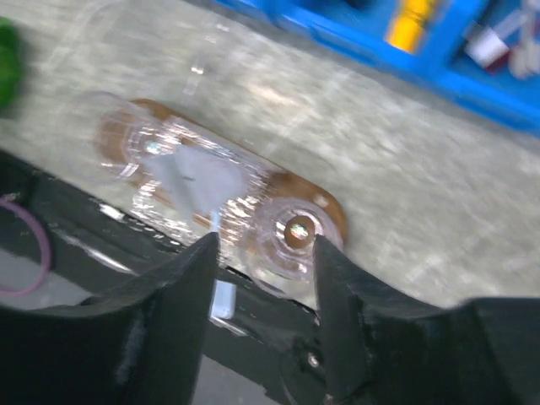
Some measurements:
Question: Which one's further back, the spot at pixel (510,197) or the spot at pixel (137,313)?
Answer: The spot at pixel (510,197)

Question: So how far away from us is the spot at pixel (407,245) in this picture?
Answer: Roughly 37.0 centimetres

Question: I'd like the distance from the camera to the spot at pixel (146,249).
Answer: Roughly 42.2 centimetres

Question: What's the straight distance from the spot at pixel (510,197) over to the spot at pixel (146,249)?
Answer: Roughly 42.6 centimetres

Question: Guess how far the spot at pixel (483,20) is from the lens.
Answer: Roughly 33.5 centimetres

Question: I'm wondering how far the spot at pixel (137,313) is from the spot at pixel (273,102).
Answer: Roughly 34.6 centimetres

